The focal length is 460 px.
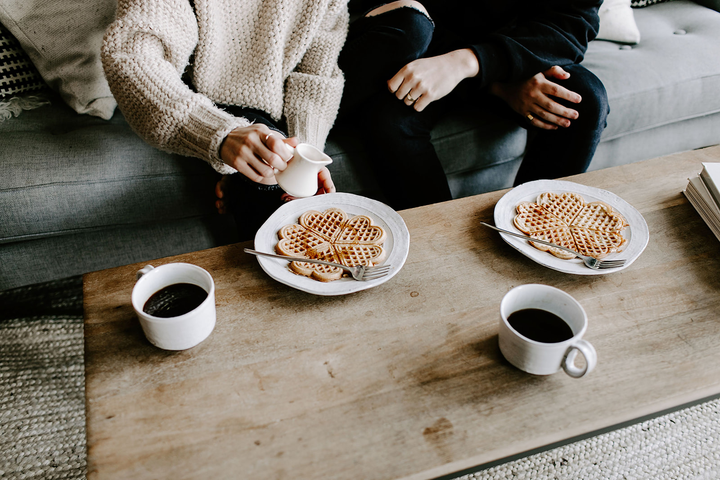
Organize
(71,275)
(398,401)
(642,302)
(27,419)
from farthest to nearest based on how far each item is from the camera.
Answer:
(71,275) → (27,419) → (642,302) → (398,401)

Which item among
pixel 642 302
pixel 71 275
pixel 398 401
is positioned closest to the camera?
pixel 398 401

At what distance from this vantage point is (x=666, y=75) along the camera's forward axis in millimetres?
1633

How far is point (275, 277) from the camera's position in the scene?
802mm

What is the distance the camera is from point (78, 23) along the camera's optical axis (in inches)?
54.0

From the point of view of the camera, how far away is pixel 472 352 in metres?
0.71

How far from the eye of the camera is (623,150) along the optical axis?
1.79m

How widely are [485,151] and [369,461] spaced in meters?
1.16

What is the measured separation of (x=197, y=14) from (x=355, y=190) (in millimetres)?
637

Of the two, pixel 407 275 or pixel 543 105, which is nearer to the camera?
pixel 407 275

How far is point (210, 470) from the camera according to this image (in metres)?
0.57

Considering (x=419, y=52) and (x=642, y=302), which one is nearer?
(x=642, y=302)

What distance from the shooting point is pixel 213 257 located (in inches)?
34.5

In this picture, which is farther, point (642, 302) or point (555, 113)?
point (555, 113)

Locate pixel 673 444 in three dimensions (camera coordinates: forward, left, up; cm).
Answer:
(110, -75, -49)

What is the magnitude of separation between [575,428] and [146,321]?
24.2 inches

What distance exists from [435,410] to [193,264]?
49 centimetres

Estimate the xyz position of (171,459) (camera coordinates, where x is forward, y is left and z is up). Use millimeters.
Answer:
(583, 238, -277)

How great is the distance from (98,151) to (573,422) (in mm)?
1292

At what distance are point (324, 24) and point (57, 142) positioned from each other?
799 millimetres

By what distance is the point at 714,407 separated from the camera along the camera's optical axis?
3.87 ft

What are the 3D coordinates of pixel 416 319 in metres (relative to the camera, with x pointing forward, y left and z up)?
(0.77, -0.09, -0.13)

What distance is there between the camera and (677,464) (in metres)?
1.07
